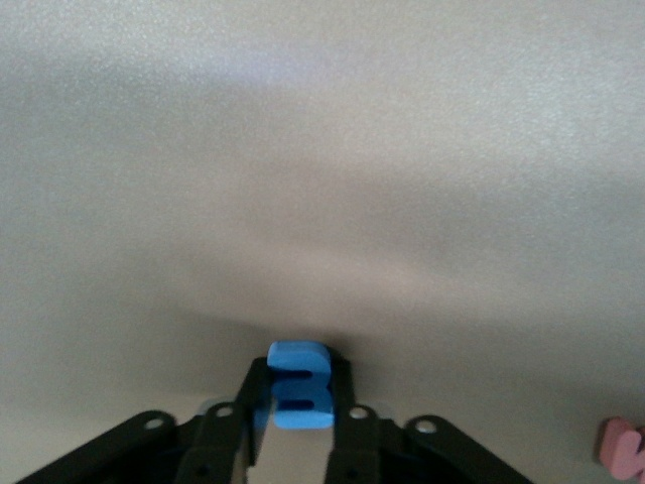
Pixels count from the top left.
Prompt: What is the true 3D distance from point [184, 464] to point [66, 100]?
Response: 0.117 m.

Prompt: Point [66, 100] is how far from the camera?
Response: 0.126 m.

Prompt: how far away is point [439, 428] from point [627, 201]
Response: 0.101 m.

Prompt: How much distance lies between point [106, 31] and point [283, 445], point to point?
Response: 0.169 m.

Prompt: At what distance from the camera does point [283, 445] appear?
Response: 0.170 m.

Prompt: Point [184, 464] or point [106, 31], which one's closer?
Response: Point [184, 464].

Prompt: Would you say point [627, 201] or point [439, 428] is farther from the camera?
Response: Point [627, 201].

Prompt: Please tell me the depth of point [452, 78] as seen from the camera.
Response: 0.122 m.

